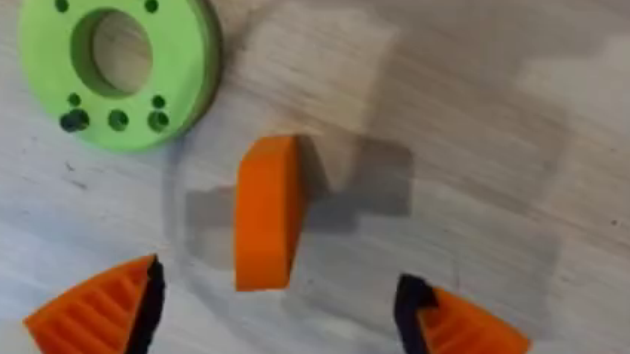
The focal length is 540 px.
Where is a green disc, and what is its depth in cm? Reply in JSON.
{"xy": [125, 121], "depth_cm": 25.7}
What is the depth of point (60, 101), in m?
0.25
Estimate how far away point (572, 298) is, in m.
0.28
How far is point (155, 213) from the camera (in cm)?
28.6
